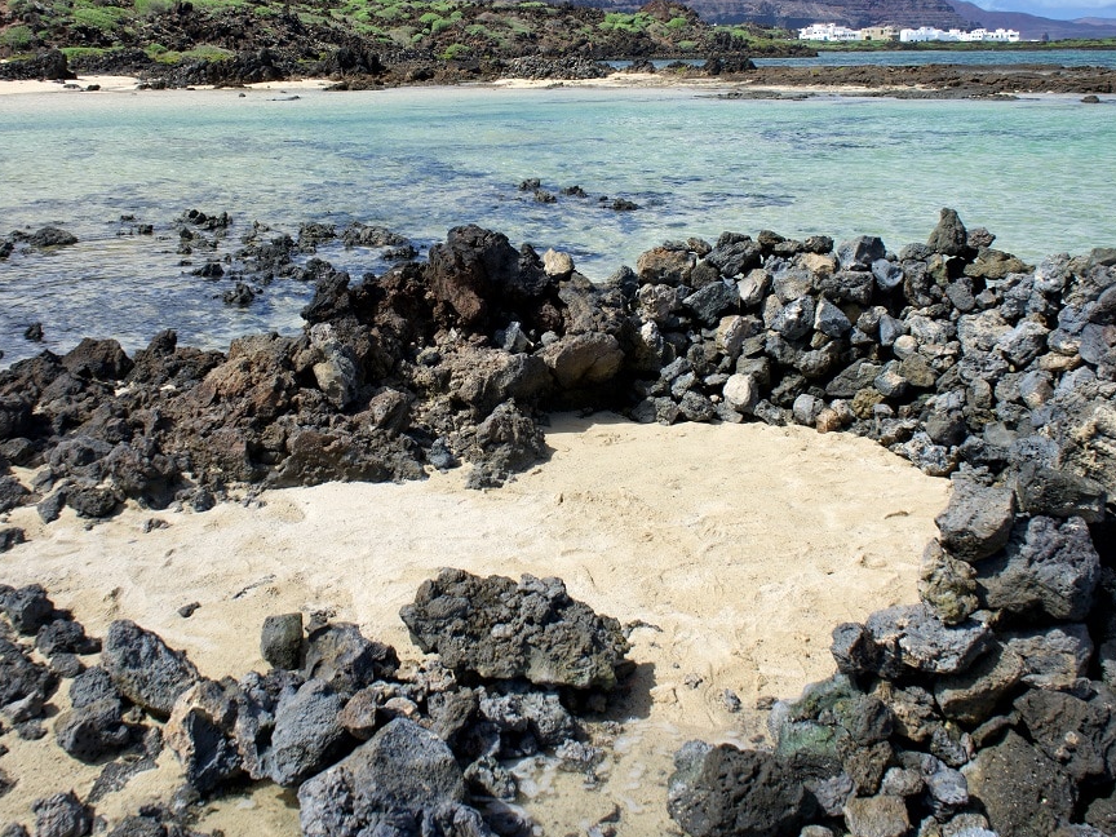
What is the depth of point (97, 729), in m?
3.324
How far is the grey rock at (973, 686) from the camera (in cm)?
327.9
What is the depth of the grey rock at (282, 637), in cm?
367.8
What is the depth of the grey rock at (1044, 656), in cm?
330.1
